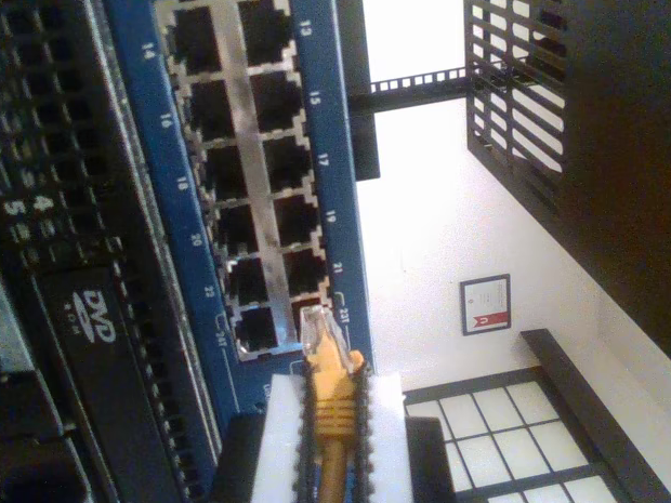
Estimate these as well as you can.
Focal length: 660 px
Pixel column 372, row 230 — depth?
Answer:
About 394 centimetres.
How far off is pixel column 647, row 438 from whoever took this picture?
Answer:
About 378 centimetres.
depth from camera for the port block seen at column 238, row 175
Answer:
About 15 centimetres.
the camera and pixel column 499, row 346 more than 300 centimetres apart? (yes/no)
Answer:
Yes.
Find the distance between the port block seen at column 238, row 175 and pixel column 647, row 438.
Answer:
About 420 centimetres.
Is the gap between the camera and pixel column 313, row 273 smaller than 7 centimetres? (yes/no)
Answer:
No.
